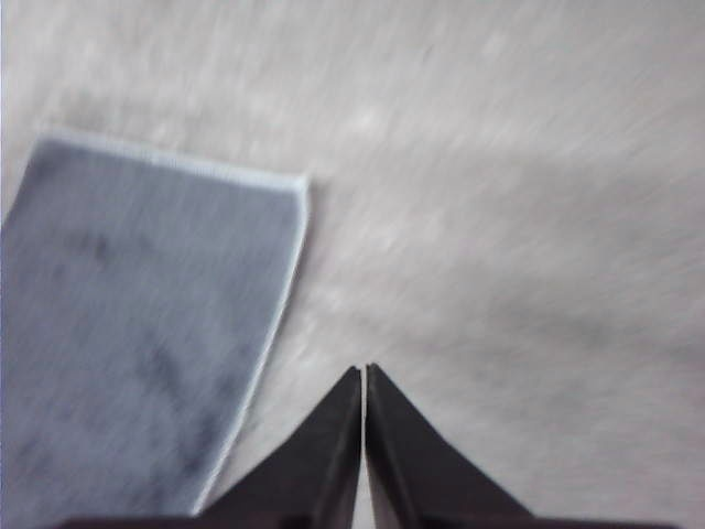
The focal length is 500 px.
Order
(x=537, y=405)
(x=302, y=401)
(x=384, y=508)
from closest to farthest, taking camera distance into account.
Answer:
(x=384, y=508), (x=537, y=405), (x=302, y=401)

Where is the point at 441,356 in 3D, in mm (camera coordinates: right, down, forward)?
(39, 46, 244)

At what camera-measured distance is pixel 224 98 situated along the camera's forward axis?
13.33 inches

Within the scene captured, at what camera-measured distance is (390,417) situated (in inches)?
3.75

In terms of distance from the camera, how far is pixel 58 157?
1.177 feet

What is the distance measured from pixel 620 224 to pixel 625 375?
7.3cm

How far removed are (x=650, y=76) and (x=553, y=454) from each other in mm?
202

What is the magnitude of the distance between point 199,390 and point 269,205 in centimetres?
11.2

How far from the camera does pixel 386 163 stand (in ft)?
0.950

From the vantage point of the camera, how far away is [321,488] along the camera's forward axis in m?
0.072

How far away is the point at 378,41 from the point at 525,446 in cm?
25.4

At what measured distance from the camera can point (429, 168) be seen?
28.1 centimetres

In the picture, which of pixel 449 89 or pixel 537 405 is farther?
pixel 449 89

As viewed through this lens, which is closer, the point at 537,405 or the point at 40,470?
the point at 537,405

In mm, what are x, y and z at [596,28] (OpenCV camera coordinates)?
(134, -134, 286)

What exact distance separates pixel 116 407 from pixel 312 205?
0.516 feet

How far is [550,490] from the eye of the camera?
214 millimetres

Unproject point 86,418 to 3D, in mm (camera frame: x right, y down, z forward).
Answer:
(-154, 87, 281)

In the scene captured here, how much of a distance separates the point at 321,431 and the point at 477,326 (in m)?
0.168

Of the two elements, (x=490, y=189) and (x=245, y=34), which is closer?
(x=490, y=189)

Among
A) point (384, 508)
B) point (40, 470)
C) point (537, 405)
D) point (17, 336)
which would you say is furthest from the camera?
point (17, 336)

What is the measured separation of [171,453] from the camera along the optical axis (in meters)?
0.262

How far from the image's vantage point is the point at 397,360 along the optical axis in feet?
0.816
